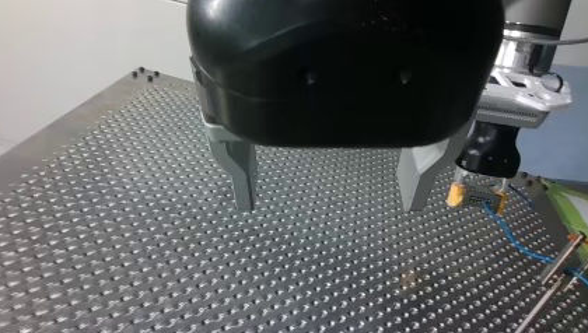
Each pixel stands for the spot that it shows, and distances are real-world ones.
**Question:** Compute the norm of the vector from the spot at pixel (x=331, y=213) to the spot at pixel (x=555, y=197). A rough figure will do.
**Answer:** ~0.46m

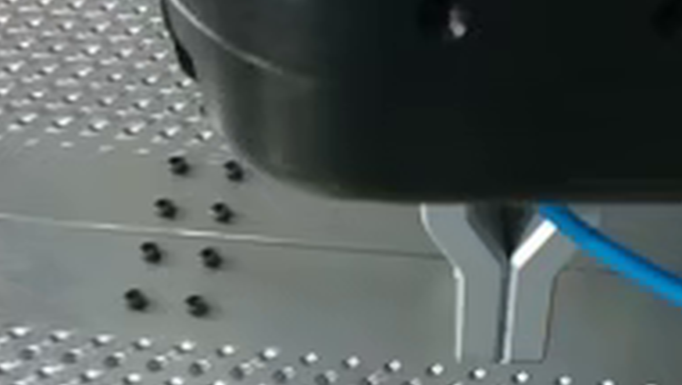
**Question:** Compute the norm of the vector from the spot at pixel (x=655, y=219) to the spot at pixel (x=448, y=319). A rough figure will do.
**Answer:** ~0.13m

